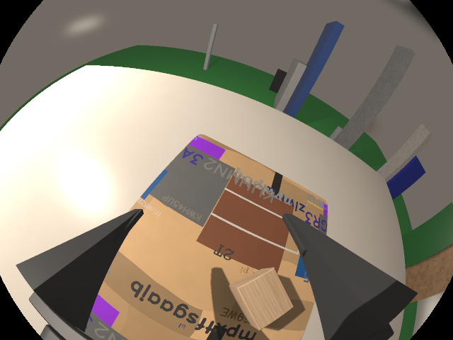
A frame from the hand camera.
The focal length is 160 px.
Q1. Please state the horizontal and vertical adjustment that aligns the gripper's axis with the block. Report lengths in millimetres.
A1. Right: 42 mm / down: 79 mm.

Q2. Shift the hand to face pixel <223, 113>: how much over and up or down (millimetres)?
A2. Right: 4 mm / up: 81 mm.

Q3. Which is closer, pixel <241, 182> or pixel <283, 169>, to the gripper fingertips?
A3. Pixel <241, 182>.

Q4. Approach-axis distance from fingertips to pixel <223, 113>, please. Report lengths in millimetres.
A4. About 240 mm.

